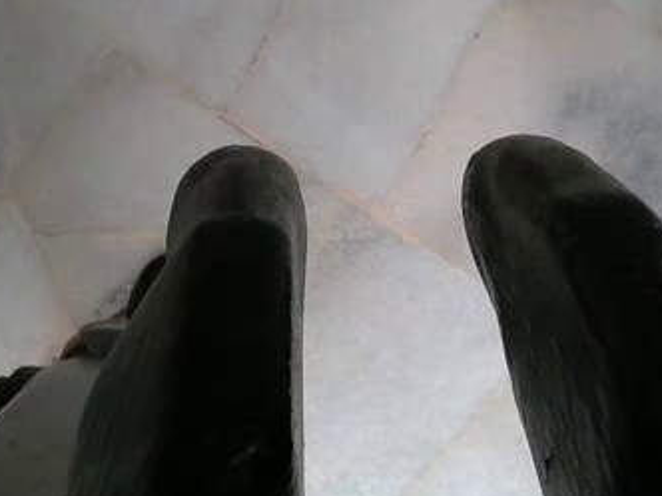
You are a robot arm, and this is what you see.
What's farther from the viewpoint: the spot at x=527, y=184 or the tiled floor at x=451, y=18?
Answer:
The tiled floor at x=451, y=18
What's the distance from my viewpoint to the spot at x=284, y=40?
Answer:
60.7 centimetres
From the camera, how far is the spot at x=128, y=226?
Answer:
62.0 centimetres
Camera distance of the spot at x=561, y=228?
Answer:
7.7 centimetres
Could you estimate how far the spot at x=30, y=353 is from the camera?
Answer:
62.1 centimetres
How far into the scene is the spot at x=357, y=138, counting from the camera?
Answer:
62.7 centimetres
distance camera the spot at x=100, y=162
Answer:
61.2 centimetres
